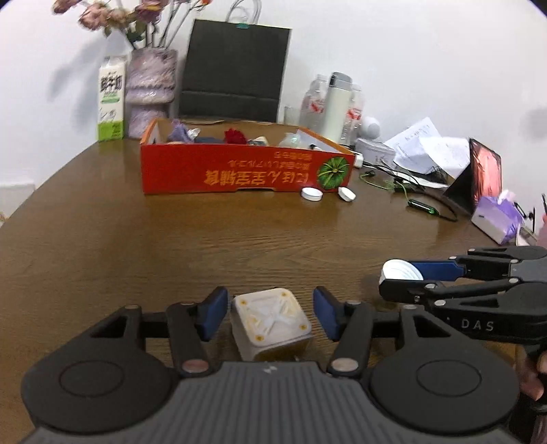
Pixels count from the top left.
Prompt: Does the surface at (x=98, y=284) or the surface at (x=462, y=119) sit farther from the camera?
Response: My answer is the surface at (x=462, y=119).

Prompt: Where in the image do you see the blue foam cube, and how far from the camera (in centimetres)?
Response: There isn't a blue foam cube in this view.

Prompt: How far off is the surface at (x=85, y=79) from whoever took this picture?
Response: Looks like 49.8 cm.

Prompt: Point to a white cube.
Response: (x=272, y=323)

